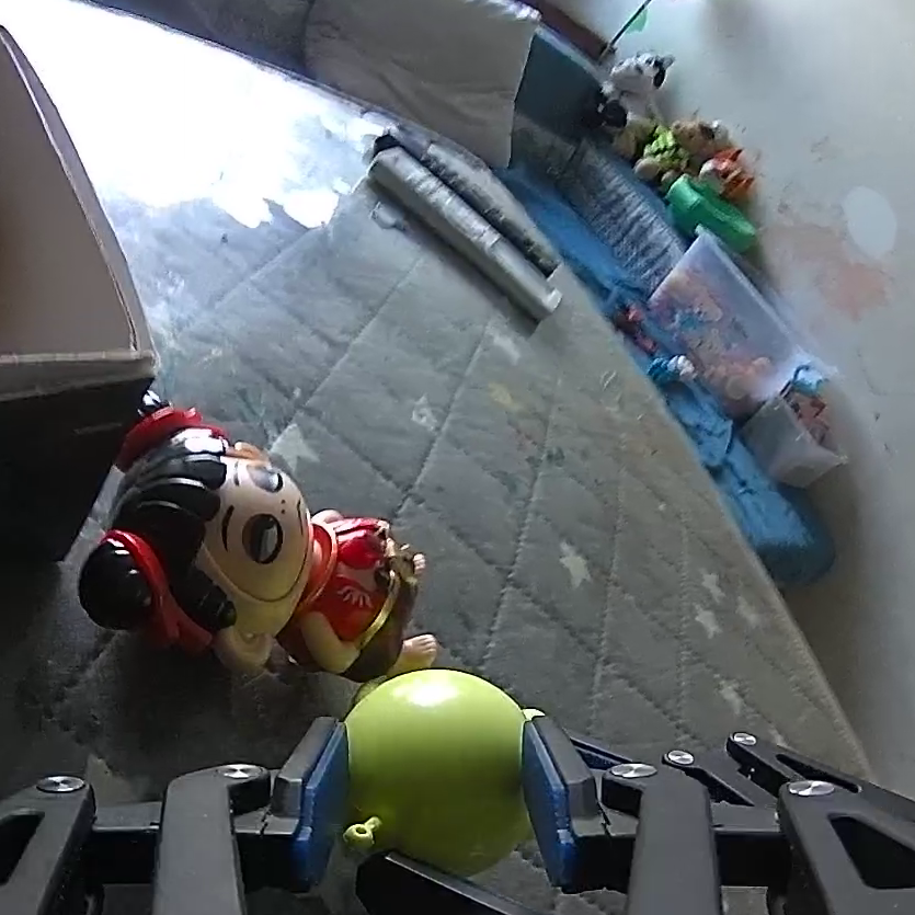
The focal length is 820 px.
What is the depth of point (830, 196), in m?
1.865
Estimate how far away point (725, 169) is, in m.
2.022
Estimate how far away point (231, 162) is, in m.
0.401
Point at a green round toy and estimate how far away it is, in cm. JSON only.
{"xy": [433, 739], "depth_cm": 15.7}
